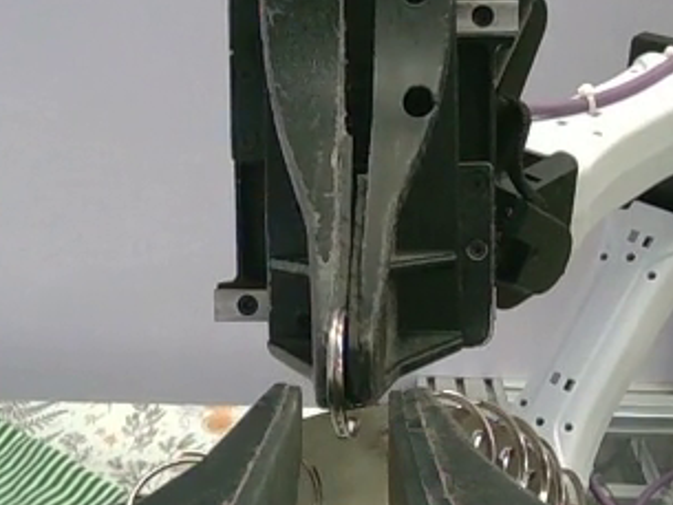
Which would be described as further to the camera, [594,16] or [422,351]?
[594,16]

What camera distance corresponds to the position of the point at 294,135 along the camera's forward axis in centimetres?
20.2

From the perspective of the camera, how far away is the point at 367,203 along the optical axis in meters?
0.19

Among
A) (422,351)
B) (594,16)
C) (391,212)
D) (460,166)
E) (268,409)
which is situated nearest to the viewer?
(268,409)

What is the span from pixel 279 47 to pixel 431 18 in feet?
0.13

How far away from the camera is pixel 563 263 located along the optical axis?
36.8 centimetres

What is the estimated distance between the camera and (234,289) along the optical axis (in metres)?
0.24

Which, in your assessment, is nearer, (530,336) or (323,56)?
(323,56)

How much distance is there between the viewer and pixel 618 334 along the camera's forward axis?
1.750ft

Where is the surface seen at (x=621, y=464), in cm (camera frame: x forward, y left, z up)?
(79.2, -26.9, -20.0)

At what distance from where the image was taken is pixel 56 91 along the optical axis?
769mm

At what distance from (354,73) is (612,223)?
384 mm

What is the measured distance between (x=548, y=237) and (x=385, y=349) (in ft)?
0.65

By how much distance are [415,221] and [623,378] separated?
0.36 meters

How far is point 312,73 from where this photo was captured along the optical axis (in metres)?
0.21

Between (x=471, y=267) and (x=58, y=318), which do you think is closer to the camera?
(x=471, y=267)

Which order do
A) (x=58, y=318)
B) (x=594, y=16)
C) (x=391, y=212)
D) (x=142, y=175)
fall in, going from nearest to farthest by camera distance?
1. (x=391, y=212)
2. (x=594, y=16)
3. (x=142, y=175)
4. (x=58, y=318)

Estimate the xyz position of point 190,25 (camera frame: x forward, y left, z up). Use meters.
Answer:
(0.742, 0.123, 0.192)

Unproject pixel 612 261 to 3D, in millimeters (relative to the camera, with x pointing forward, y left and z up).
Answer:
(550, -178, -6)

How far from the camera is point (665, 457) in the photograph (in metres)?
0.80

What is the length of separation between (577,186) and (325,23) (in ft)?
0.70

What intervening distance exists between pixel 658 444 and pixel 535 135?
0.52 m

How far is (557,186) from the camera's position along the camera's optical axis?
380 millimetres
